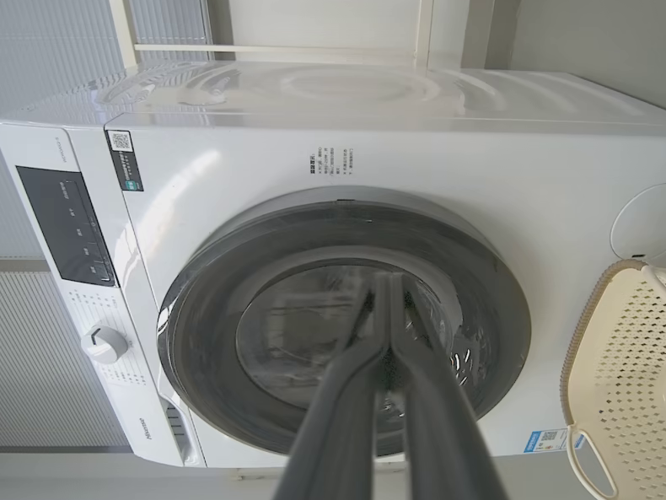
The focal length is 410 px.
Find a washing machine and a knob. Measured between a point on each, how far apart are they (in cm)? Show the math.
Washing machine: at (233, 183), depth ≈ 43.0 cm
Knob: at (102, 341), depth ≈ 51.9 cm
Gap in the image plane ≈ 28.1 cm
Depth gap = 51.9 − 43.0 = 8.9 cm
Straight-line distance = √(gap in the image plane² + depth gap²) = √(28.1² + 8.9²) = 29.5 cm
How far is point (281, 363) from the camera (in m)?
0.58
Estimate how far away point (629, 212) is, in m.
0.48
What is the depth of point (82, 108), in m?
0.45
